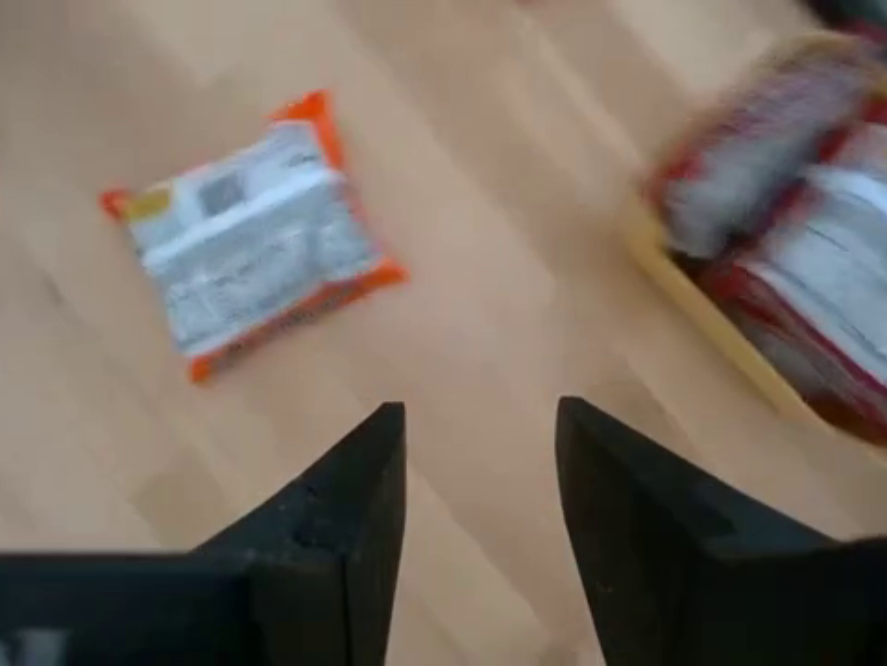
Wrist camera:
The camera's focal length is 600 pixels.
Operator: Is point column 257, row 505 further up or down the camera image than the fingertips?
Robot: down
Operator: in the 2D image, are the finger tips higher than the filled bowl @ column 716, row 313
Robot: no
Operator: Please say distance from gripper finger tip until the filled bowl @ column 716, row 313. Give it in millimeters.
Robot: 276 mm
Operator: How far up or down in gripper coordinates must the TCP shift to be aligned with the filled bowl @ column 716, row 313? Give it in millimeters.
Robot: down by 50 mm
